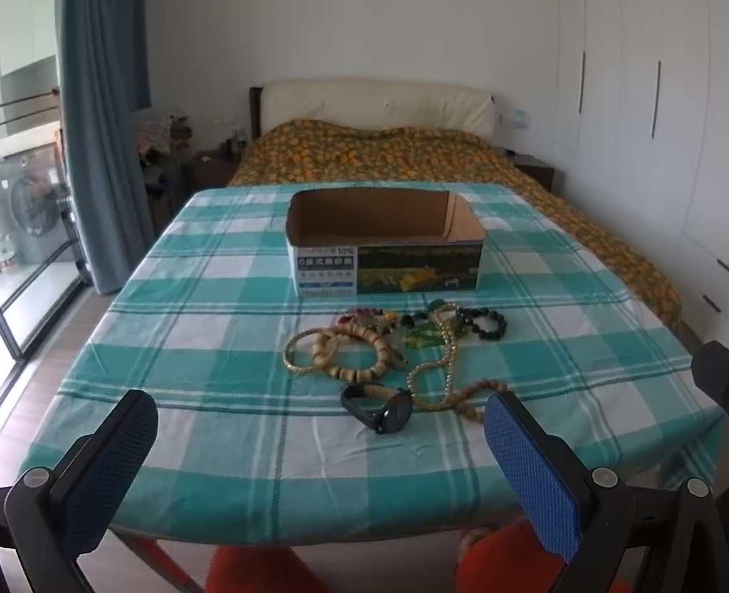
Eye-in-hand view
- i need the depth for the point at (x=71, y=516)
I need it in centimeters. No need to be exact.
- 5 cm
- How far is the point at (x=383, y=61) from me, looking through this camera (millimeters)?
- 2395 mm
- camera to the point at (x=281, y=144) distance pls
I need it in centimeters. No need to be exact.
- 224 cm
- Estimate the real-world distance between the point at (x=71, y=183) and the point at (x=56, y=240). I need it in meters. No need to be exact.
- 0.66 m
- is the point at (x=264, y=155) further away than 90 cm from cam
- Yes
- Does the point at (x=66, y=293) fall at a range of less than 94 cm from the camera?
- No
